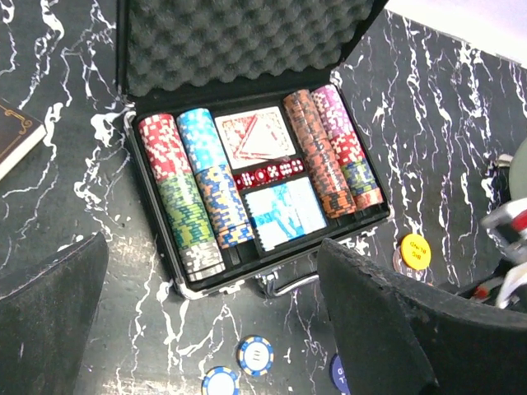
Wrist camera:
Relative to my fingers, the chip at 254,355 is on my right.
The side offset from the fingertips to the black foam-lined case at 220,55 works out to 0.008 m right.
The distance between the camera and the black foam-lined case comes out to 0.378 m.
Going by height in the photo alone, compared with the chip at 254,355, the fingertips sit higher.
